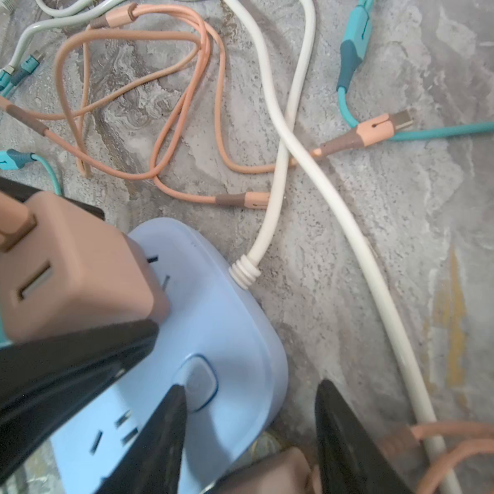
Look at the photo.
To nest the pale blue rounded socket block located at (216, 335) onto the teal plug located at (359, 26), which horizontal direction must the pale blue rounded socket block located at (216, 335) move as the camera sees it: left or right?
=> right
Ranking the objects by how close they appear to the image's bottom edge, closest first, does the pale blue rounded socket block located at (216, 335) rank above the teal plug located at (359, 26)?
=> yes
Which way would a fan aimed from the pale blue rounded socket block located at (216, 335) at the teal plug located at (359, 26) push the air, right or left as seen by the camera?
=> right
